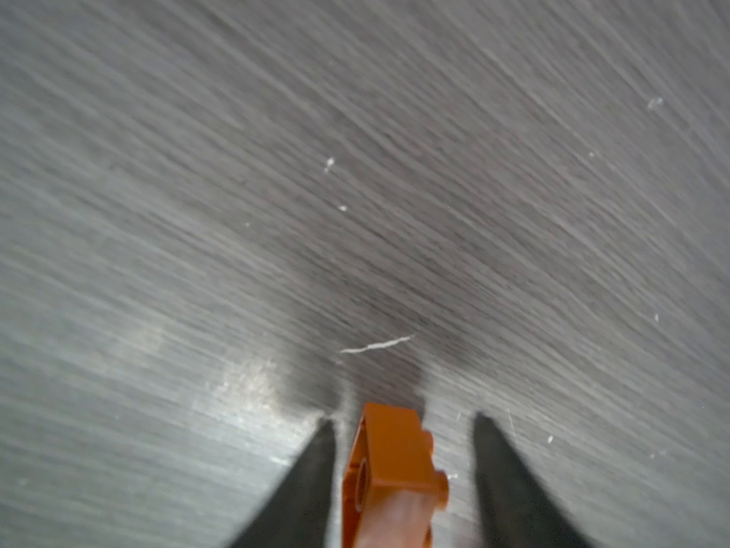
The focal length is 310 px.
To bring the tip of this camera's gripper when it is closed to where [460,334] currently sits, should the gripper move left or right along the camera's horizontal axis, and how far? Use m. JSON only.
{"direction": "right", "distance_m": 0.023}

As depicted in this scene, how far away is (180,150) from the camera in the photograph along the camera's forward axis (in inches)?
3.45

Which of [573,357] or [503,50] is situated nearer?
[503,50]

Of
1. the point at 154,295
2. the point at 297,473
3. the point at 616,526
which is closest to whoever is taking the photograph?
the point at 297,473

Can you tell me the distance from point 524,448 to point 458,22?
143 mm

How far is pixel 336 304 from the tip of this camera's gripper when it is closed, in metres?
0.044

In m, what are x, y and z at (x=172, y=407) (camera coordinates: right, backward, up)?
(-0.058, -0.102, -0.038)

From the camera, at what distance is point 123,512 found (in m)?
0.108

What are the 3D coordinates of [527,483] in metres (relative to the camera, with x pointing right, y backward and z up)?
(0.036, -0.065, -0.043)

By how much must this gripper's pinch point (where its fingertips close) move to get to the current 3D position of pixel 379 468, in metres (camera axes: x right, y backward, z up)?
(-0.007, 0.015, 0.001)

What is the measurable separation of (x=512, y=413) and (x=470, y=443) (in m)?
0.019

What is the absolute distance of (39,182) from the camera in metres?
0.087

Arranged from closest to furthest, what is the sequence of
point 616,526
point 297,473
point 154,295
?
point 297,473 → point 154,295 → point 616,526

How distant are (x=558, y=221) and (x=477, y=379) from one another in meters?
0.060

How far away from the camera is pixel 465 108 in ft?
0.295

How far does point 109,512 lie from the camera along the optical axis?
108 mm

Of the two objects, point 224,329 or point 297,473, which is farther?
point 224,329

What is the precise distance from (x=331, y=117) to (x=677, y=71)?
0.119 m

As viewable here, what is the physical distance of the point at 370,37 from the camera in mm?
84

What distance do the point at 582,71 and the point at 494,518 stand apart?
0.414 feet

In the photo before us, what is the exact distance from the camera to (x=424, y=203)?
95 millimetres

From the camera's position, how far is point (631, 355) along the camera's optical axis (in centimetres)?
11.3

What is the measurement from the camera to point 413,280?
0.327 feet

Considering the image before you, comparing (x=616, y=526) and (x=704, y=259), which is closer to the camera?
(x=704, y=259)

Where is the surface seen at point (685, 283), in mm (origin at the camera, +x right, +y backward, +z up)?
(129, -109, -4)

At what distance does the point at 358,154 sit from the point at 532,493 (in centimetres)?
9.0

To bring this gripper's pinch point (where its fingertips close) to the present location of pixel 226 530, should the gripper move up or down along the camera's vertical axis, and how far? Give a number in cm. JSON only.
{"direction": "down", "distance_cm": 3.4}
